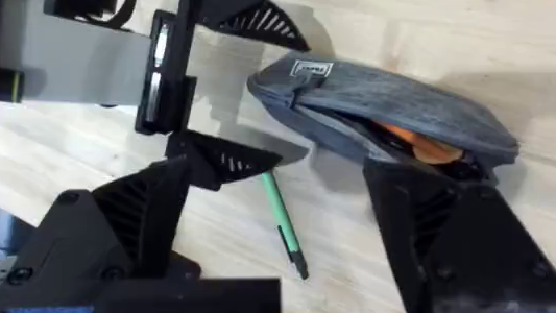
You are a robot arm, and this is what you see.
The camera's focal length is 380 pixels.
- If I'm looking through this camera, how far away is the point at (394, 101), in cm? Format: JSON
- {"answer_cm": 28.9}
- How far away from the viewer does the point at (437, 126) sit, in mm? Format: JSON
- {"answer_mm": 271}
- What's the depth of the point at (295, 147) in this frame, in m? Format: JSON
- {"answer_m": 0.418}
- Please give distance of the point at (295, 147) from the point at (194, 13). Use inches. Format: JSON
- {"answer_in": 7.3}
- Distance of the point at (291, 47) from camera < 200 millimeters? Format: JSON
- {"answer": false}
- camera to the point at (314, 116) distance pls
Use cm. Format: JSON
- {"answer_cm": 31.0}
